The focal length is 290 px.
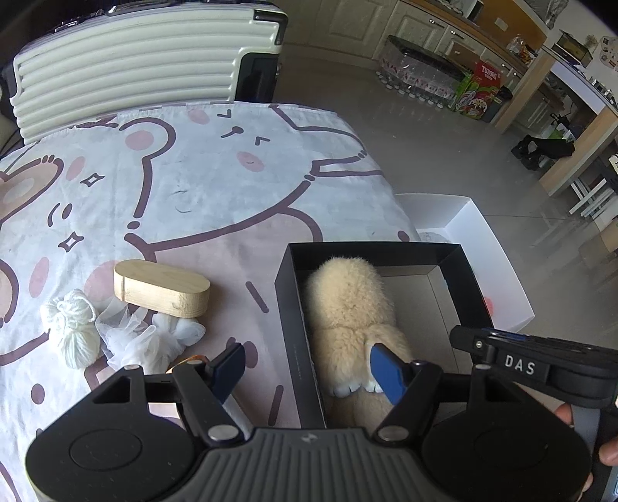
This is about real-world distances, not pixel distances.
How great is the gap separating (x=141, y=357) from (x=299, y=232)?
0.693ft

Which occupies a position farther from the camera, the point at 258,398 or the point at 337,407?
the point at 258,398

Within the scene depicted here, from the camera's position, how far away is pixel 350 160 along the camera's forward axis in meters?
0.42

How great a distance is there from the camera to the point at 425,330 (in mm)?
305

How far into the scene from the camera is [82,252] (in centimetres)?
23.9

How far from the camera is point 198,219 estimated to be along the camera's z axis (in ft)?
0.97

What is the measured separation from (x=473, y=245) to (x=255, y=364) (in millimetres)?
575

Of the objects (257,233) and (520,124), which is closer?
(257,233)

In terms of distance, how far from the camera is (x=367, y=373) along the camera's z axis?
197 millimetres

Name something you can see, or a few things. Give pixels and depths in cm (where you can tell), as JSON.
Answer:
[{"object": "white cartoon-bear printed sheet", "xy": [201, 185], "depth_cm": 31.8}, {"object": "wooden countertop", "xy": [465, 24]}, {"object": "cream ribbed hard-shell suitcase", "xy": [131, 65], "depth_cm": 28.0}]

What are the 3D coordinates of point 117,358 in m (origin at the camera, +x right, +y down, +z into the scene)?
(-0.142, 0.058, 0.175)

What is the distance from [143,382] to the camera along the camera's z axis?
0.257 feet

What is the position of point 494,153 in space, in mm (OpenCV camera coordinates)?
(941, -645, 1120)

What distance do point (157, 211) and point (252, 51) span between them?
0.985ft

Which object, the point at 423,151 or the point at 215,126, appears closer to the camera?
the point at 215,126

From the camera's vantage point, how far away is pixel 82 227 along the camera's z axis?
9.91 inches

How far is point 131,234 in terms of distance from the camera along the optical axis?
0.27 metres

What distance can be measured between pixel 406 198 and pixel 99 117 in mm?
575
